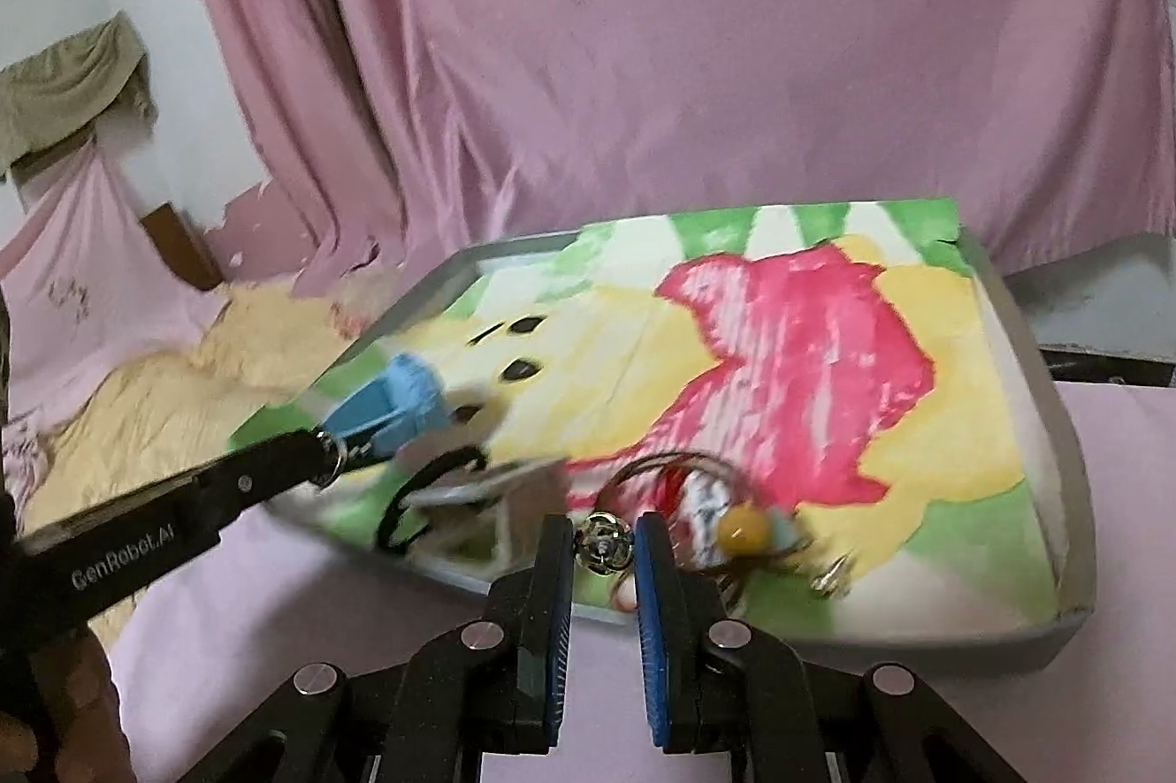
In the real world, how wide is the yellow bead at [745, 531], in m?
0.017 metres.

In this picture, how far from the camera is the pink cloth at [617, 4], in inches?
28.6 inches.

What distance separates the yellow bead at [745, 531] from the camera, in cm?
15.6 centimetres.

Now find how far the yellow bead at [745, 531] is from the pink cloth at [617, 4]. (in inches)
34.8 inches.

